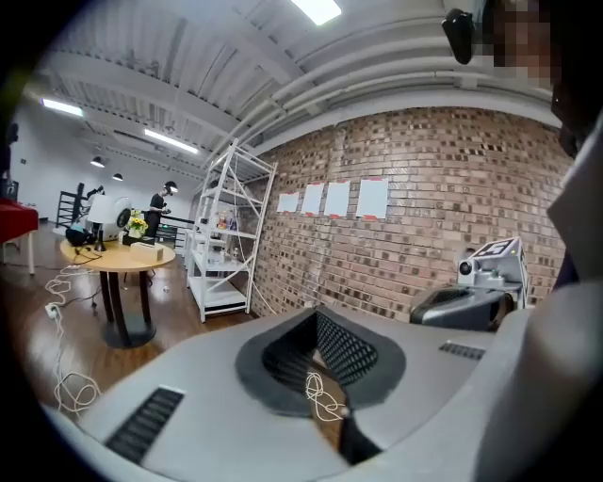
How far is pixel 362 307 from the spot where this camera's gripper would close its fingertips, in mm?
933

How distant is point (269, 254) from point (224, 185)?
110.8cm

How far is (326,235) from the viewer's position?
1.124 metres

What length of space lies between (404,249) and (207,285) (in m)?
2.210

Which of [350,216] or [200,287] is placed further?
[200,287]

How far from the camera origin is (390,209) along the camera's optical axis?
0.863 metres

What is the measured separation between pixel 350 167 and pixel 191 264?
235.5 centimetres

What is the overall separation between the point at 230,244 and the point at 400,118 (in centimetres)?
269.7

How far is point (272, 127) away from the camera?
6.599 feet

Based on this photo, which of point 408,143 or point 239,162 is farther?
point 239,162

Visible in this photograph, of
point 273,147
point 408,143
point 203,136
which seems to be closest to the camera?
point 408,143

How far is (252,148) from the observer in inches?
90.52

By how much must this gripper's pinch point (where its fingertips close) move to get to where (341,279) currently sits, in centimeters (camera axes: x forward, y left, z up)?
(88.4, -21.1, -25.9)

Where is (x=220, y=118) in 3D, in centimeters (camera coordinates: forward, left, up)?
(168.4, 149.9, 194.2)

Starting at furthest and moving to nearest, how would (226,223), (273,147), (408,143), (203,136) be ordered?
1. (203,136)
2. (273,147)
3. (226,223)
4. (408,143)

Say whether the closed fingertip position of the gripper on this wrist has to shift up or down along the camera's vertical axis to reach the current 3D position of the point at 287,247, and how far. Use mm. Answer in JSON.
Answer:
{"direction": "down", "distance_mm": 53}

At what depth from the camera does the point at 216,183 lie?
1578 mm

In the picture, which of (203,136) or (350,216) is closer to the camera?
(350,216)

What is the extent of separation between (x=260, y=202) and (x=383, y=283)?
4.950 feet

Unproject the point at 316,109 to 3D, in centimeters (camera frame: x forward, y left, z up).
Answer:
(134.1, -5.5, 149.1)

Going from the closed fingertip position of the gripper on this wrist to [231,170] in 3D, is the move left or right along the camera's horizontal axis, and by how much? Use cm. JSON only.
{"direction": "left", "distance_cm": 81.5}

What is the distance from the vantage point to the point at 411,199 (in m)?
0.789

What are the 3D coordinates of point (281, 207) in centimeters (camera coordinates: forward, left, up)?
(150.3, 32.6, 31.1)

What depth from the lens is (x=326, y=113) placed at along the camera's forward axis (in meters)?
1.355

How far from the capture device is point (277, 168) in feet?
5.576

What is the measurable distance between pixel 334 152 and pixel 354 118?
0.444 m

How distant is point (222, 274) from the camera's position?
82.84 inches
